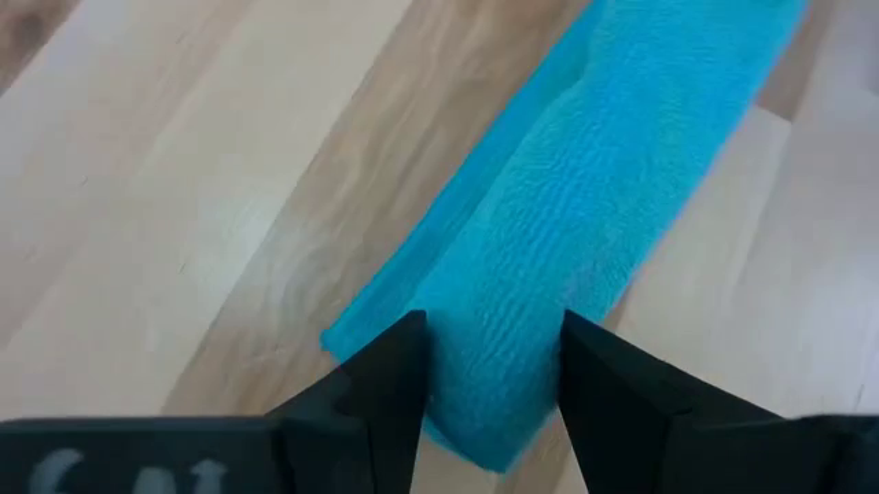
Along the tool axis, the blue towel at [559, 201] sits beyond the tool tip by 10 millimetres.
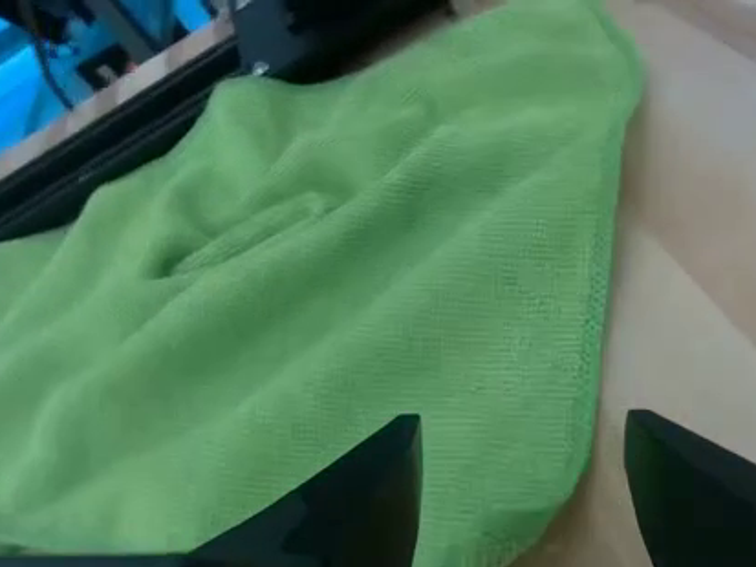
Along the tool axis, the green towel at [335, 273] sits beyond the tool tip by 102 millimetres.
